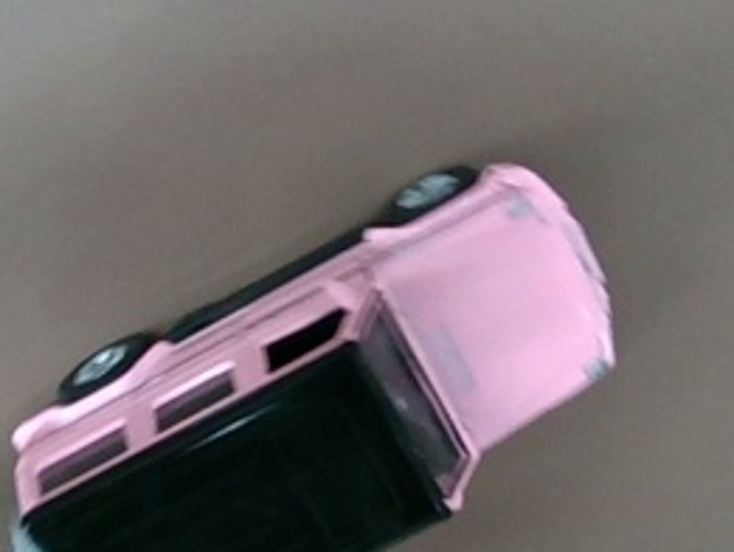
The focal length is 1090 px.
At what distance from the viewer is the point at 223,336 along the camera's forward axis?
0.723 ft

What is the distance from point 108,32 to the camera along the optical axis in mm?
221

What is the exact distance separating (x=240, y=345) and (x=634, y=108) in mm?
102

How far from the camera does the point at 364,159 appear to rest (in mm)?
237

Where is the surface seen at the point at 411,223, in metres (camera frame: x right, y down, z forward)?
(0.009, -0.011, 0.224)

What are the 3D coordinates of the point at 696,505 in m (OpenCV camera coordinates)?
(0.081, 0.057, 0.276)

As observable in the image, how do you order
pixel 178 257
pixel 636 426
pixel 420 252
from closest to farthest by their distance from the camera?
1. pixel 420 252
2. pixel 178 257
3. pixel 636 426

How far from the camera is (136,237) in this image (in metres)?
0.235

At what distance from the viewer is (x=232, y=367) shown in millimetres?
208

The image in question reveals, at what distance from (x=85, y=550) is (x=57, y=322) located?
0.058 m

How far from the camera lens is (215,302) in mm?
242

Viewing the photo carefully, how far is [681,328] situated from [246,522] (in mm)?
117

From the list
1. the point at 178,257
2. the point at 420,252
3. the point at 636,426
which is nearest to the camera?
the point at 420,252

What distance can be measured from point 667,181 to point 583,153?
21 mm

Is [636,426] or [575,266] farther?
[636,426]

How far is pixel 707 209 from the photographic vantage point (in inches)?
9.93

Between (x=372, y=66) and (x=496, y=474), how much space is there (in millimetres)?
103

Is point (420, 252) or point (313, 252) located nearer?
point (420, 252)

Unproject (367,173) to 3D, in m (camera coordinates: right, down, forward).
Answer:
(0.000, -0.022, 0.238)

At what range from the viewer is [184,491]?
199mm

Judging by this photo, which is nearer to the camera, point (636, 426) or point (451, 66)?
point (451, 66)

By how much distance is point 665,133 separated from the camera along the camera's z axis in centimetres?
24.5

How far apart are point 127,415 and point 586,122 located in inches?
4.59
